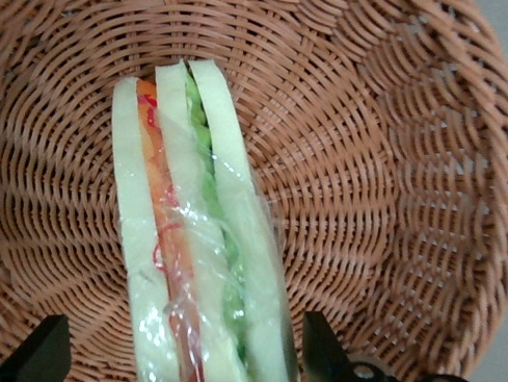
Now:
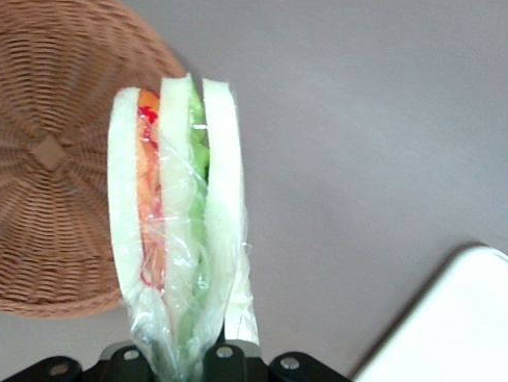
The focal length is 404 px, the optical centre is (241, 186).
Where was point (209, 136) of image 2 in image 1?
moved
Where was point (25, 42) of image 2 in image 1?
[138, 15]
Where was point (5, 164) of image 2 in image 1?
[102, 239]
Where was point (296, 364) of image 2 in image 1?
on the gripper
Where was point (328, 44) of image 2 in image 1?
out of view
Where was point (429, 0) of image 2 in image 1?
out of view
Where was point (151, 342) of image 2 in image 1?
on the gripper
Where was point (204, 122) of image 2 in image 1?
moved
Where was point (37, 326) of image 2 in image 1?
out of view
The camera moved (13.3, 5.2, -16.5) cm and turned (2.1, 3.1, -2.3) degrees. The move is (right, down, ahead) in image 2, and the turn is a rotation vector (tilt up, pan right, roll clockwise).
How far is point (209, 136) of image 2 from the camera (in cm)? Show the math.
Same point in image 1: it moved, so can't triangulate
Depth by eye ≈ 13.8 cm
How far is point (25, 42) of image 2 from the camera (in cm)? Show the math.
Same point in image 1: (138, 15)
Lens distortion: small
With the camera's turn undone = (138, 15) rotated by (-2.1, -3.1, 2.3) degrees = (123, 25)
Disparity in x = 123 - 25 = 98 px
Pixels from centre = 123 - 241 = -118 px
Depth = (focal length · move right - pixels from centre · move ahead) / disparity = (404 · 13.3 - (-118) · (-16.5)) / 98 = (5373.2 - 1947) / 98 = 3426.2 / 98 = 35.0 cm
